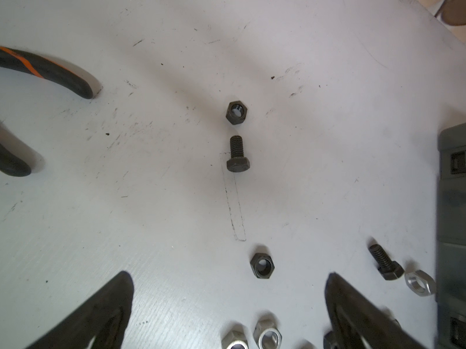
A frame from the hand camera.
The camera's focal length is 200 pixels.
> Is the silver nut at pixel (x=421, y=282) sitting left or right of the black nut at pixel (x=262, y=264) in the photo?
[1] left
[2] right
[2] right
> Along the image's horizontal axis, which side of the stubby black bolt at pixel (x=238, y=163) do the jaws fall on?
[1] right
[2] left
[2] left
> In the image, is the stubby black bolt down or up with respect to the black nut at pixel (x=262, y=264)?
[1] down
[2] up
[2] up
